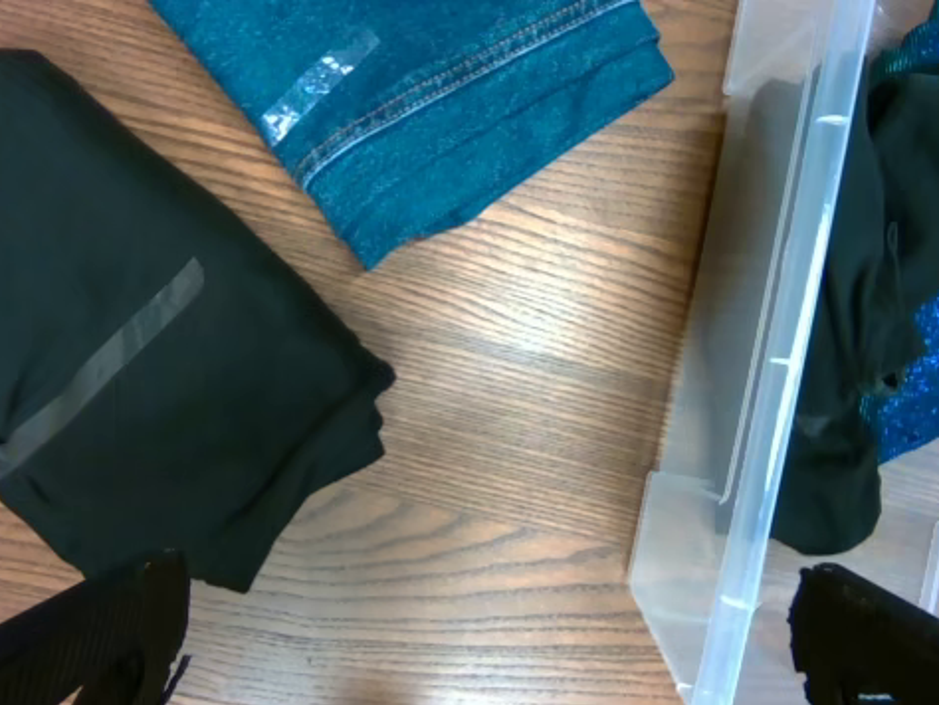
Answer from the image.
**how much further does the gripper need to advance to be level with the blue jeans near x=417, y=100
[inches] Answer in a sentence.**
The along-axis distance from the fingertips to the blue jeans near x=417, y=100 works out to 9.1 in.

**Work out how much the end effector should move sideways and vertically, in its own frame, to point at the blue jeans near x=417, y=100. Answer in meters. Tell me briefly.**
Move 0.034 m left and 0.050 m up.

